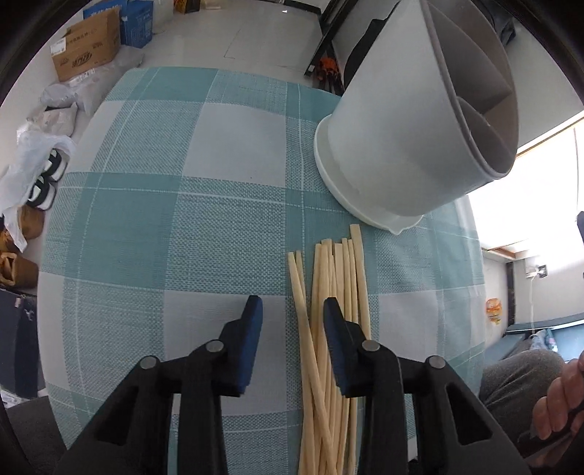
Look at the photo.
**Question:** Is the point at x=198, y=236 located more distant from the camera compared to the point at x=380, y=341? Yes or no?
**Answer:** No.

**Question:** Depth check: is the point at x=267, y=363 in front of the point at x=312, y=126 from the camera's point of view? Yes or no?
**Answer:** Yes.

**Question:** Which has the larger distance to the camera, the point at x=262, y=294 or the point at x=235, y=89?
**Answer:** point at x=235, y=89

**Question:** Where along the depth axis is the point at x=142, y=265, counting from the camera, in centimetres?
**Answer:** 11.4

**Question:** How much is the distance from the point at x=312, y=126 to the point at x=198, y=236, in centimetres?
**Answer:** 13.9

